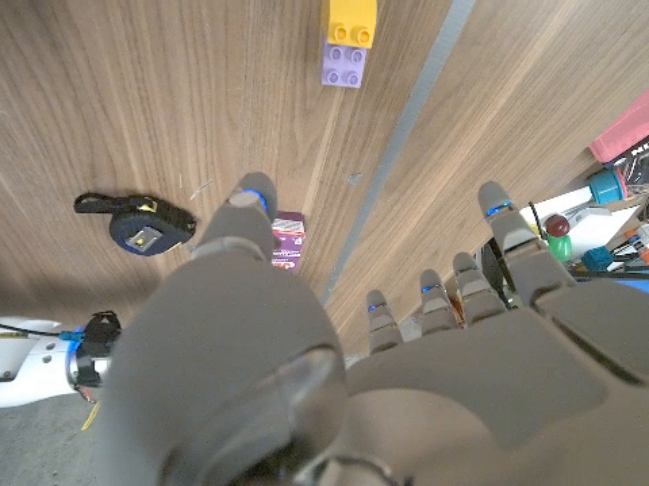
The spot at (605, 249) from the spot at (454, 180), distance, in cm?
Around 89.7 centimetres, point to point.
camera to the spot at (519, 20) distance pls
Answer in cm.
Estimated at 24.7 centimetres.
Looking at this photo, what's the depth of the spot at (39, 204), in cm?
34.5 centimetres from the camera.
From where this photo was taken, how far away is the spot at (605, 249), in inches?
Close to 34.4 inches.
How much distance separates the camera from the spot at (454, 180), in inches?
Maybe 15.1 inches.
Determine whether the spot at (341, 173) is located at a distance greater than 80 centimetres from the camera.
no
